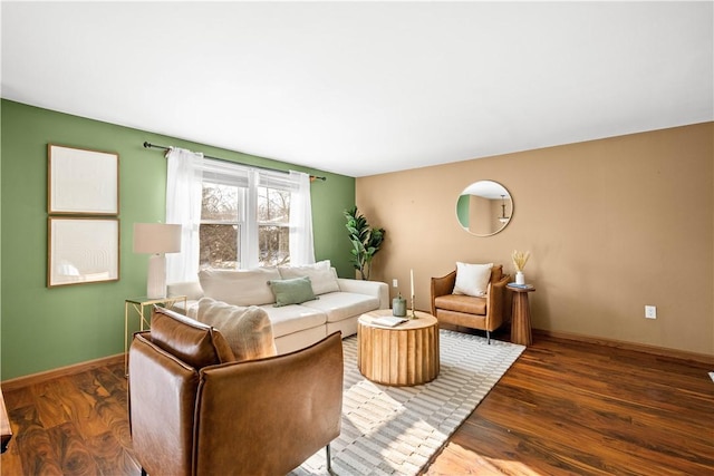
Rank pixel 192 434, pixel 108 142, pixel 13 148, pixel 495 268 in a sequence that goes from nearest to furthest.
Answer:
pixel 192 434, pixel 13 148, pixel 108 142, pixel 495 268

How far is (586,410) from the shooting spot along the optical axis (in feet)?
7.34

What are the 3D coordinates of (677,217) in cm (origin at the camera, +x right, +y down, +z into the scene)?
(312, -20, 326)

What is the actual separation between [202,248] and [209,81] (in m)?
2.05

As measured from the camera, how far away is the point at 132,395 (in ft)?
5.15

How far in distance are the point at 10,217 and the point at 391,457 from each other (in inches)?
127

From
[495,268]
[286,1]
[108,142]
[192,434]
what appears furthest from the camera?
[495,268]

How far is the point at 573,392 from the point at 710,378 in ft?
4.26

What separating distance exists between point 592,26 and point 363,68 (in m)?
1.25

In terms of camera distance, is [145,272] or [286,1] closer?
[286,1]

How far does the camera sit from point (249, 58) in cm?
201

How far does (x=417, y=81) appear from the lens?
2324 mm

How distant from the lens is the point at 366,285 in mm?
4262

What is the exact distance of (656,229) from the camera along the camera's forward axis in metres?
3.36

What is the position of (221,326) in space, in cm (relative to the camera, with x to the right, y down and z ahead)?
(-64, 42, 158)

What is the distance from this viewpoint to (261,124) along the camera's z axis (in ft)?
10.2

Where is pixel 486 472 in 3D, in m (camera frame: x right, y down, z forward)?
(0.65, 1.17, 1.67)

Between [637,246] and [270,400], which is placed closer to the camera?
[270,400]

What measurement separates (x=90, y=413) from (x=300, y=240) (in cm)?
289

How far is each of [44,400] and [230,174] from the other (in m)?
2.62

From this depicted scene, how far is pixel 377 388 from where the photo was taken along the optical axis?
8.43 ft

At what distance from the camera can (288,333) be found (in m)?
3.01

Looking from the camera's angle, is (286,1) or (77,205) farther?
(77,205)
